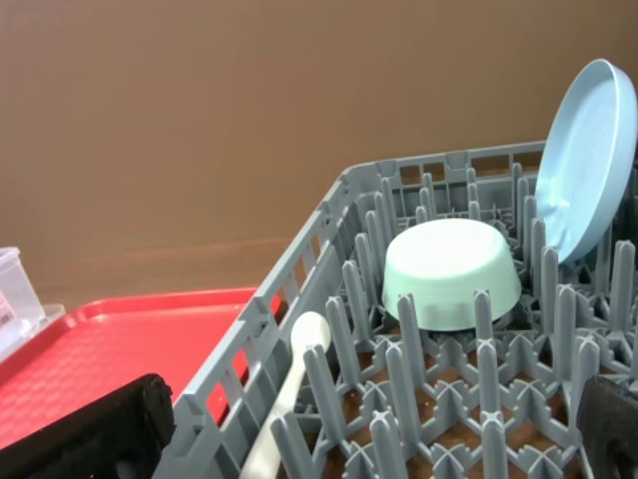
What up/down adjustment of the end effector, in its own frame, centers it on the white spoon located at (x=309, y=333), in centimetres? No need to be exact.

For the arm to point straight at the white spoon located at (x=309, y=333), its up/down shift in the tool frame is 15 cm down.

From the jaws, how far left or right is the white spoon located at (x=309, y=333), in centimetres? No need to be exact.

The sideways correction needed to align the end effector with the white spoon located at (x=309, y=333) is 6 cm left.

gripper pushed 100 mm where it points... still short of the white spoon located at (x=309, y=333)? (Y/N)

Y

